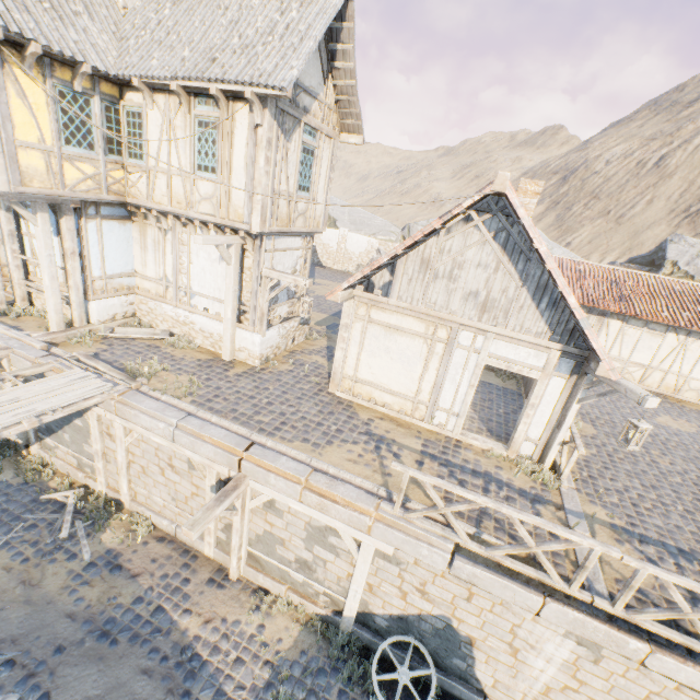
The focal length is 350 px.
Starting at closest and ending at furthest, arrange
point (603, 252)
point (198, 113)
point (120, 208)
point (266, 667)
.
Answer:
point (266, 667), point (198, 113), point (120, 208), point (603, 252)

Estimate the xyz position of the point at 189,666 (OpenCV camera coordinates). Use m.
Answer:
(-2.99, 5.91, 6.53)

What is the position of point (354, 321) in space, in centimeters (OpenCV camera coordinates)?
(13, -77, 924)

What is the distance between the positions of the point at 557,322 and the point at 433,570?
5.47m

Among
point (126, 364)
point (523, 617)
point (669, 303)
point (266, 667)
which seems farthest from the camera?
point (669, 303)

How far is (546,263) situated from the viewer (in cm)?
643

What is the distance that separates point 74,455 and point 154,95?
9790mm

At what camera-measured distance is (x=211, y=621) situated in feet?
23.8

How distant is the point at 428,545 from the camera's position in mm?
5996

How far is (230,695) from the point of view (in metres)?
6.27

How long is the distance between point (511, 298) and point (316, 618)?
8133 mm

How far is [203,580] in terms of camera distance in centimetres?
798

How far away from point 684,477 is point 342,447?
30.3ft

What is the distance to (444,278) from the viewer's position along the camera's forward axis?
7996mm

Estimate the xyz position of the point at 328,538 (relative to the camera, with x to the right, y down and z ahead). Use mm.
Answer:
(-423, 3744, 6945)

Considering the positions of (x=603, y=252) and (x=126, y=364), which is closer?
(x=126, y=364)

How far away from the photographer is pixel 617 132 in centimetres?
6794

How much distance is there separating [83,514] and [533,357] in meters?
11.7

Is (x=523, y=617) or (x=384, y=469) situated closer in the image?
(x=523, y=617)

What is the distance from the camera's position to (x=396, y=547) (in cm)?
622

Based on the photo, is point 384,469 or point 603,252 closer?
point 384,469

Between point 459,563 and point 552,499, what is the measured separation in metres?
3.18

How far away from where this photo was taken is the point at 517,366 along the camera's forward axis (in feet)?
26.4
